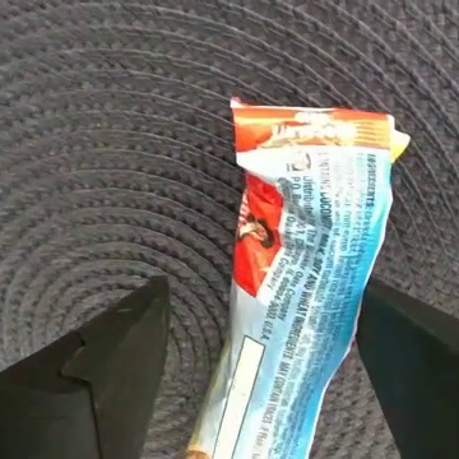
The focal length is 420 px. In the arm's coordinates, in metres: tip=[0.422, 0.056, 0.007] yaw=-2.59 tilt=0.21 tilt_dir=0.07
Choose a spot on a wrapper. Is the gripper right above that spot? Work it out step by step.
Wrapper: at (318, 153)
Spot straight below the gripper: (270, 296)
Error right in the image: about 0.010 m
Error up in the image: about 0.039 m
Image right, in the arm's axes = (cos(yaw), sin(yaw)) = (cos(-2.59), sin(-2.59)) = (-0.852, -0.524)
Image up, in the arm's axes = (-sin(yaw), cos(yaw)) = (0.524, -0.852)
Move = error right * image right + error up * image up = 0.010 * (-0.852, -0.524) + 0.039 * (0.524, -0.852) = (0.012, -0.038) m
New position = tip + move = (0.422, 0.056) + (0.012, -0.038) = (0.434, 0.018) m
Distance to move = sqrt(0.012^2 + (-0.038)^2) = 0.040 m
Lined up (within 0.02 m)? 0.040 >= 0.02, so no
